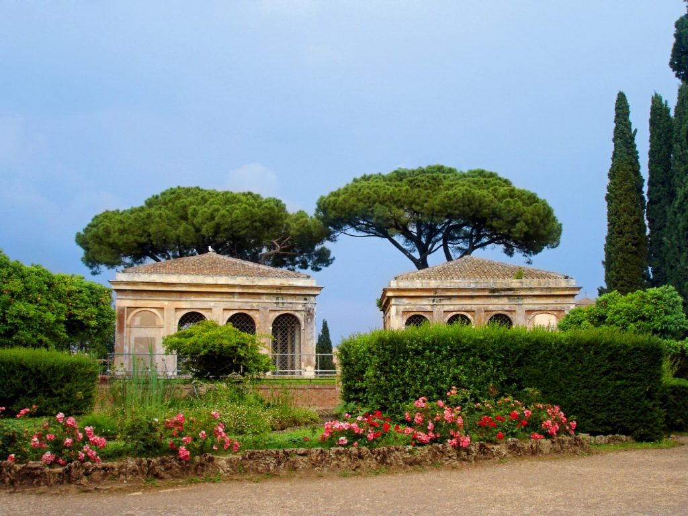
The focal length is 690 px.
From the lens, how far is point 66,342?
28250 mm

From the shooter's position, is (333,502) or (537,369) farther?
(537,369)

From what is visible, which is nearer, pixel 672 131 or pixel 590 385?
pixel 590 385

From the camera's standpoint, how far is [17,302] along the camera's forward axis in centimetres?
2369

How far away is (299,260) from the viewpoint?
53.3 m

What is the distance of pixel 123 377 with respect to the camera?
1773 centimetres

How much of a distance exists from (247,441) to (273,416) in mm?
4866

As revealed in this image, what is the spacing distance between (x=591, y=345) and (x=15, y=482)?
1194cm

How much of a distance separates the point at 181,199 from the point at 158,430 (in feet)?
136

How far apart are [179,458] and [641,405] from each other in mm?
10522

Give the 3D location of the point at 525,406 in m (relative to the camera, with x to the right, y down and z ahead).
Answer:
(3.83, 3.14, 14.66)

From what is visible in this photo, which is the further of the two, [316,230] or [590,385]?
[316,230]

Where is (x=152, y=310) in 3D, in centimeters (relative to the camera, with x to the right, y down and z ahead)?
(-916, 250, 3319)

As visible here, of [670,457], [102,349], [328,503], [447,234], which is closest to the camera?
[328,503]

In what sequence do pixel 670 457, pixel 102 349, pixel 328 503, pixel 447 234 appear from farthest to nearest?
1. pixel 447 234
2. pixel 102 349
3. pixel 670 457
4. pixel 328 503

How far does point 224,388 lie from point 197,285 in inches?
561

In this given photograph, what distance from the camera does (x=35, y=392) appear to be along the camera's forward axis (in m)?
17.7

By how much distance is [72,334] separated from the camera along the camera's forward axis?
2758 centimetres

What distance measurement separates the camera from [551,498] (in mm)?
9453

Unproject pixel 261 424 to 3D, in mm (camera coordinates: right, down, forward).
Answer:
(-1708, 3436, 14250)

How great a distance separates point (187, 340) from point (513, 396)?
1141cm

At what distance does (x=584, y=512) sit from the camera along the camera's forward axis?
8.64 meters

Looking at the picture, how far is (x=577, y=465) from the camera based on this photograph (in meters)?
12.4
